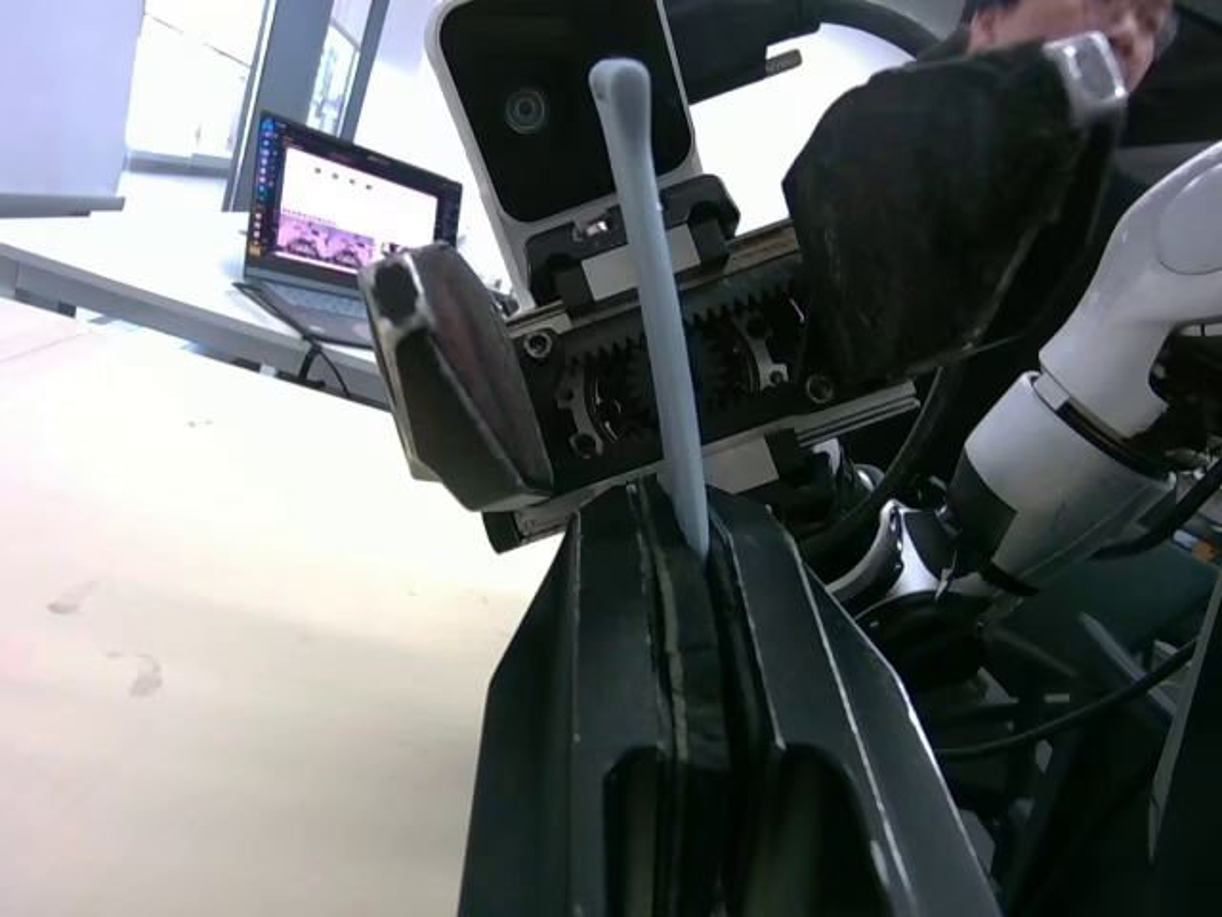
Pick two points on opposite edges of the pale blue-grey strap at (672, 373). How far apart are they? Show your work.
Real span ≈ 4.6 cm
Edges: (615, 59), (706, 553)
Span in the image = √((706 - 615)² + (553 - 59)²) = 502 px
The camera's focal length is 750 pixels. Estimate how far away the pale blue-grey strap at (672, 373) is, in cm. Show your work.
Depth = focal length · real span / span in the image = 750 · 4.6 / 502 = 6.9 cm
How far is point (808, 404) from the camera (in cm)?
12.7
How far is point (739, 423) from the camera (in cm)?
13.0
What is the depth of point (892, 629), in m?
0.299
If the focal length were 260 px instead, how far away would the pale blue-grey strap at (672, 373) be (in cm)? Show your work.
Depth = focal length · real span / span in the image = 260 · 4.6 / 502 = 2.4 cm
